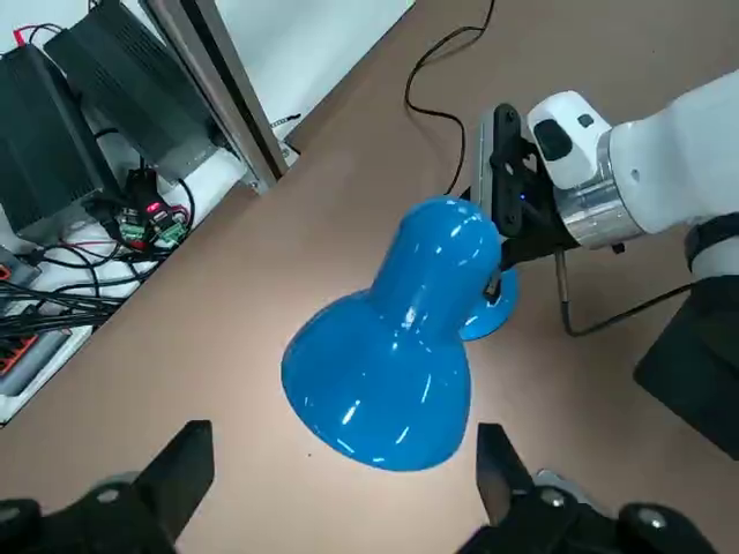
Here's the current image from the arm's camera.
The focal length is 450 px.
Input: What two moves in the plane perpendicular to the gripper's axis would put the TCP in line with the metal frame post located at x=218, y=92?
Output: Left by 13.1 cm and up by 18.7 cm.
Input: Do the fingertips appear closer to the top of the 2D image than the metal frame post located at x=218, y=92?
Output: No.
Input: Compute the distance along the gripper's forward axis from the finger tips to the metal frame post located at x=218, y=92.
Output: 25.9 cm.
